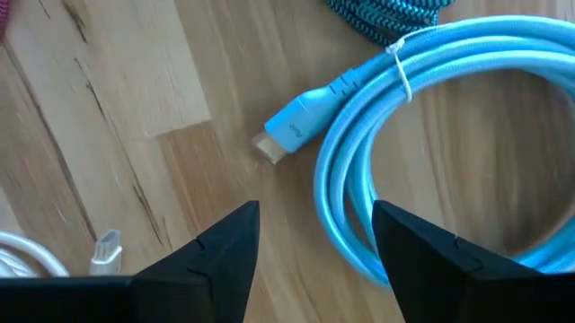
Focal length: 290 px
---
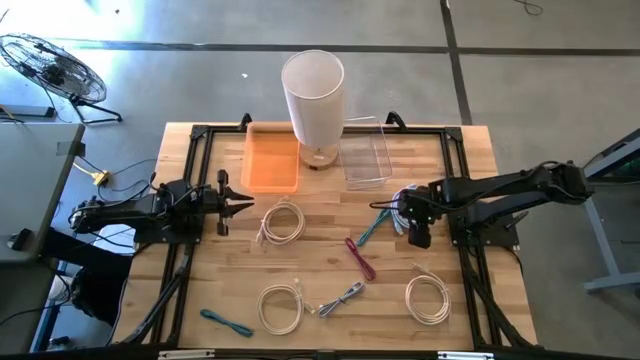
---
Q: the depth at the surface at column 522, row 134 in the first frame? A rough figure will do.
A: 138mm
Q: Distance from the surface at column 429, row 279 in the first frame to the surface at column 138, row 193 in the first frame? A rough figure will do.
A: 147mm
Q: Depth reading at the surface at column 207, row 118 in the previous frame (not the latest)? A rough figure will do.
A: 148mm
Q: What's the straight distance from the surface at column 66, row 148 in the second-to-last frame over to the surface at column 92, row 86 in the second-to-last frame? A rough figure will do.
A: 38mm
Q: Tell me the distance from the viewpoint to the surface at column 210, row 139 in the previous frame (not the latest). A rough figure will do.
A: 150mm
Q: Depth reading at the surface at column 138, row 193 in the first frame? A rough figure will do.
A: 158mm
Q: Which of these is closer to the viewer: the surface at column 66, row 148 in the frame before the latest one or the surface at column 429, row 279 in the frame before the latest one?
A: the surface at column 429, row 279 in the frame before the latest one
